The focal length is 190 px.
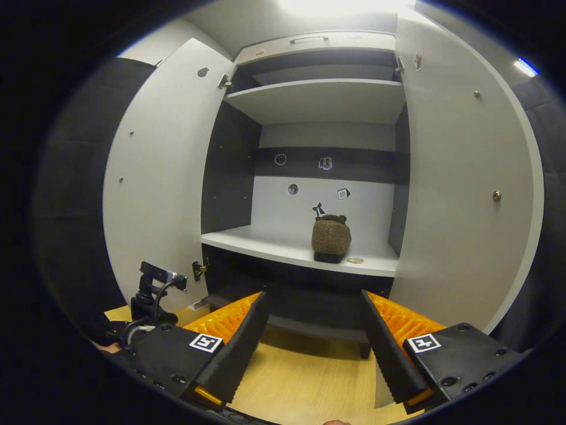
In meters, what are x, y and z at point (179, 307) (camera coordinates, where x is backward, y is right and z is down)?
(-0.360, -0.272, 0.257)

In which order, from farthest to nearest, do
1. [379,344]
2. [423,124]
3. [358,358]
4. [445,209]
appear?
[358,358] > [423,124] > [445,209] > [379,344]

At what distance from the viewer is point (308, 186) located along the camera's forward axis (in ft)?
2.03

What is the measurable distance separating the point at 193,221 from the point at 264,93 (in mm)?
419

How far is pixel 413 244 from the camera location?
0.23 metres

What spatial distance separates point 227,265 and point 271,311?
0.23 meters

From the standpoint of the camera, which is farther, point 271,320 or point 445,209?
point 271,320

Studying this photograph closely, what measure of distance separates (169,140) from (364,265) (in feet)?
1.63

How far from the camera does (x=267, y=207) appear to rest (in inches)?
26.88

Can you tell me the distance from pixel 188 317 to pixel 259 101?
785 millimetres

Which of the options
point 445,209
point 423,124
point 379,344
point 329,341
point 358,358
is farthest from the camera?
point 329,341

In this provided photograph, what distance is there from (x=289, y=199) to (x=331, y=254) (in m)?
0.34

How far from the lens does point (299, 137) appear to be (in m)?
0.62

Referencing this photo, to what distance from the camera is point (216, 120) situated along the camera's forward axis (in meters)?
0.44

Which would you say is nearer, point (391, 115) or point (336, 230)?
point (336, 230)

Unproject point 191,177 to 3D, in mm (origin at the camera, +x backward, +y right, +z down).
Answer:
(-414, -225, -96)

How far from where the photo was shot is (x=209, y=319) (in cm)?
9.6

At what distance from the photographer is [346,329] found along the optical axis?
32.6 centimetres

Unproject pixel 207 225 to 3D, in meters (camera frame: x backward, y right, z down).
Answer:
(-0.493, -0.210, 0.038)

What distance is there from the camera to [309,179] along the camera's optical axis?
0.61m

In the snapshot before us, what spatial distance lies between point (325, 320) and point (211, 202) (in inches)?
17.83

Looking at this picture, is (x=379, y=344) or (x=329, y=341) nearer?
(x=379, y=344)

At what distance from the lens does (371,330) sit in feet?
0.29
